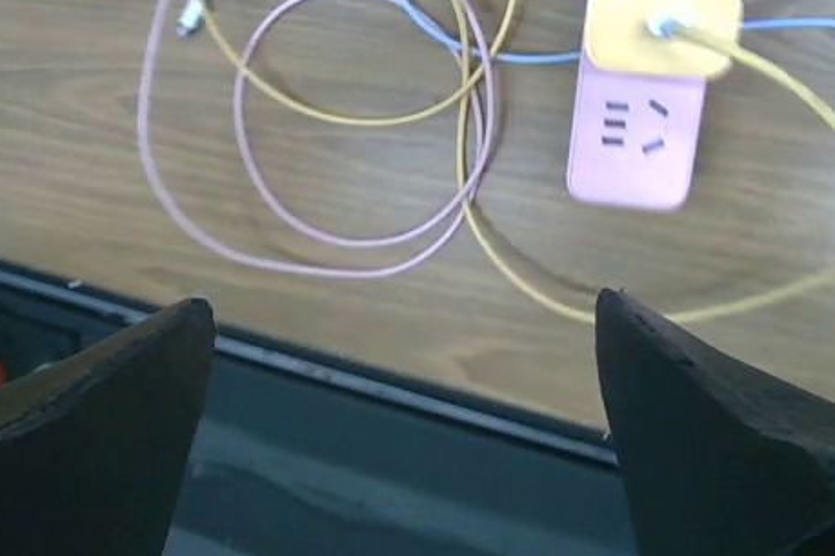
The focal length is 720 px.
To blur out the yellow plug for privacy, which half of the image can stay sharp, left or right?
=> left
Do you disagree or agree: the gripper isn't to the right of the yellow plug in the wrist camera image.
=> agree
